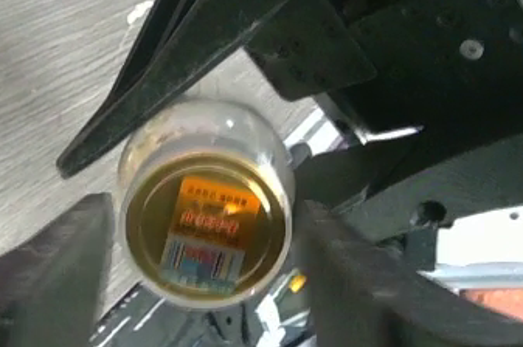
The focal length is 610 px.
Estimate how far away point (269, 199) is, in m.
0.137
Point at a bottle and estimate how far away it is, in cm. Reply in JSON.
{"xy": [205, 174], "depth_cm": 13.6}
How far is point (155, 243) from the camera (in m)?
0.139
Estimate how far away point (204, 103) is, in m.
0.160
